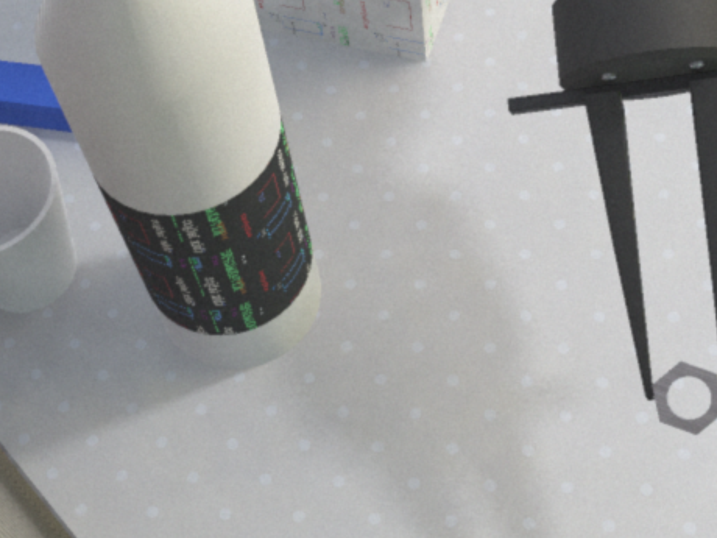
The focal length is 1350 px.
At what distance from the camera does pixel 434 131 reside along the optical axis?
2.523 feet

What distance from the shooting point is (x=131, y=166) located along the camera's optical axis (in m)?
0.542

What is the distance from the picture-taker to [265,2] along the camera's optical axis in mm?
791

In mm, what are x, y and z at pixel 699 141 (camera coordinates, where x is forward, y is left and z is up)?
(544, -135, 51)

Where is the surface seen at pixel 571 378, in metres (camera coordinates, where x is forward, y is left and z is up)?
(0.688, -0.106, -0.054)

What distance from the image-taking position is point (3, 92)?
0.781 m

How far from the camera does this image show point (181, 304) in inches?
25.58

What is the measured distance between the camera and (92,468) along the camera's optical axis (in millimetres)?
687

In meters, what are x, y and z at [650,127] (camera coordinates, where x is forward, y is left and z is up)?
(0.757, -0.161, 0.079)

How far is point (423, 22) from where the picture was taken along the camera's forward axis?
76.1 cm

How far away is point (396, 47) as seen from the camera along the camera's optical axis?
790 millimetres

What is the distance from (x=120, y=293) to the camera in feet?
2.414
